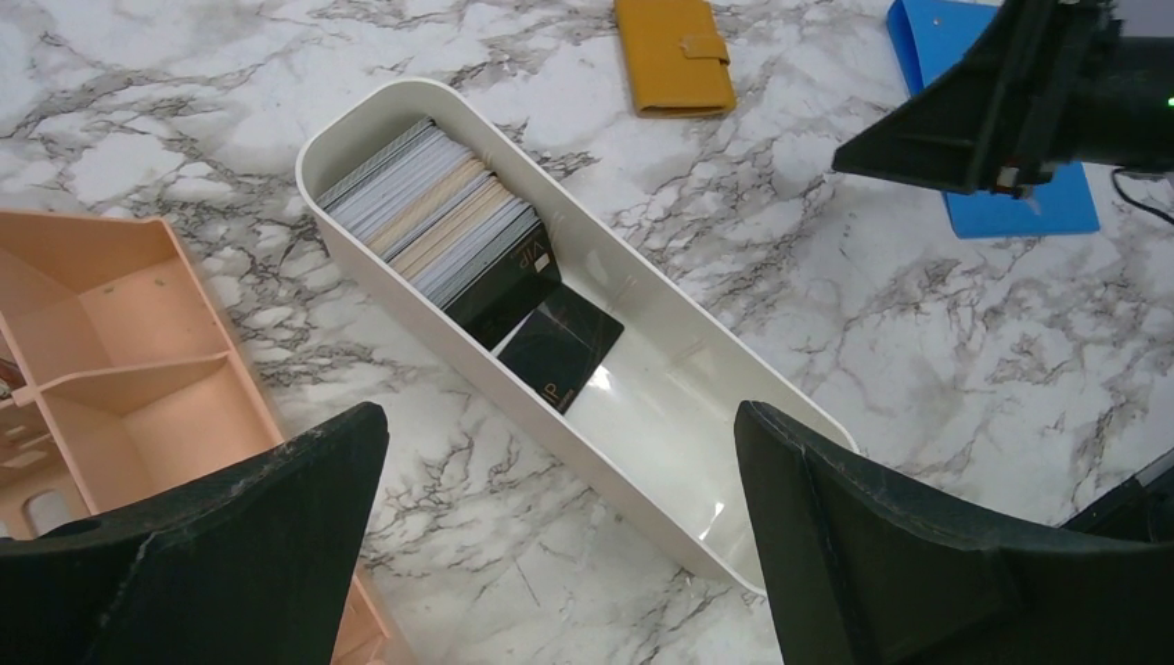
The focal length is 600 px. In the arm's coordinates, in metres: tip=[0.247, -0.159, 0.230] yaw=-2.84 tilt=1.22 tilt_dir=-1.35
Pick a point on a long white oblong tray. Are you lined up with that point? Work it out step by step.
Long white oblong tray: pixel (641, 437)
Spot straight below the gripper: (493, 493)
Gap right in the picture ≈ 0.090 m
Gap up in the picture ≈ 0.036 m
Picture right, in the arm's axes = (cos(yaw), sin(yaw)) = (cos(-2.84), sin(-2.84)) = (-0.955, -0.297)
Picture up, in the arm's axes = (-sin(yaw), cos(yaw)) = (0.297, -0.955)
Move = gap right × picture right + gap up × picture up = 0.090 × (-0.955, -0.297) + 0.036 × (0.297, -0.955) = (-0.075, -0.061) m
Target = tip + move = (0.247, -0.159) + (-0.075, -0.061) = (0.172, -0.220) m
Length of the move = √((-0.075)² + (-0.061)²) = 0.097 m
Lined up (within 0.02 m)? 0.097 ≥ 0.02, so no
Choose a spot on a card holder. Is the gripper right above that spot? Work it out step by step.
Card holder: pixel (674, 45)
Spot straight below the gripper: (493, 493)
Gap right in the picture ≈ 0.117 m
Gap up in the picture ≈ 0.331 m
Picture right, in the arm's axes = (cos(yaw), sin(yaw)) = (cos(-2.84), sin(-2.84)) = (-0.955, -0.297)
Picture up, in the arm's axes = (-sin(yaw), cos(yaw)) = (0.297, -0.955)
Move = gap right × picture right + gap up × picture up = 0.117 × (-0.955, -0.297) + 0.331 × (0.297, -0.955) = (-0.013, -0.351) m
Target = tip + move = (0.247, -0.159) + (-0.013, -0.351) = (0.234, -0.510) m
Length of the move = √((-0.013)² + (-0.351)²) = 0.351 m
Lined up (within 0.02 m)? 0.351 ≥ 0.02, so no
